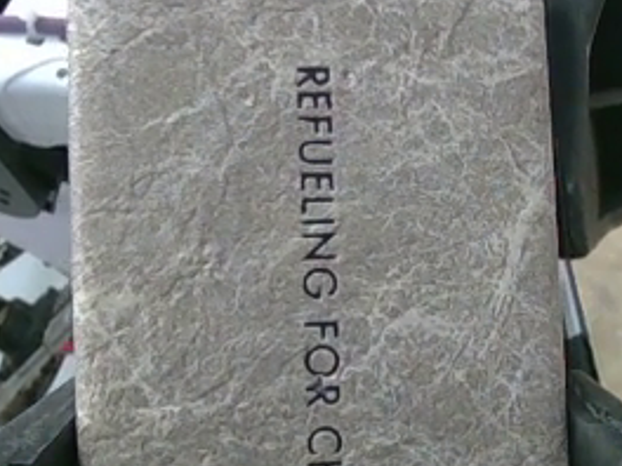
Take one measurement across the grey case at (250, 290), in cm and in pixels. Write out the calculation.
Real size ≈ 6.4 cm
Opposite edges: (73, 297), (558, 278)
Apparent size = √((558 - 73)² + (297 - 278)²) = 485 px
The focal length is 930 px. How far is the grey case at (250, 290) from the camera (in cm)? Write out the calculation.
Depth = focal length × real size / apparent size = 930 × 6.4 / 485 = 12.3 cm
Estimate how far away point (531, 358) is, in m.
0.12
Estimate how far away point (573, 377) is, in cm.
13.7
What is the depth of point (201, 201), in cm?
11.9
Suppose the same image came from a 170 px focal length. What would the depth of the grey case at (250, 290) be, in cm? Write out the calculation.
Depth = focal length × real size / apparent size = 170 × 6.4 / 485 = 2.2 cm
